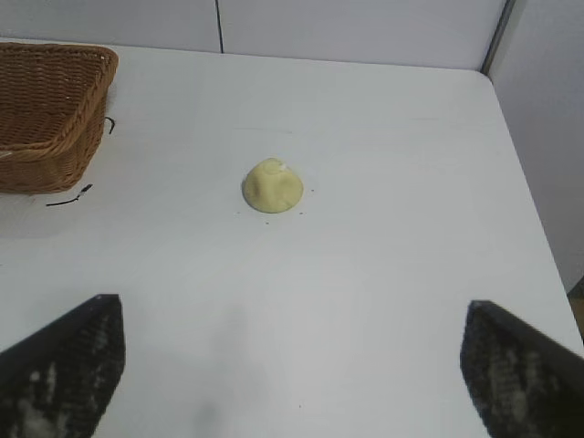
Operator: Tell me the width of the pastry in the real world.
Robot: ~5.6 cm
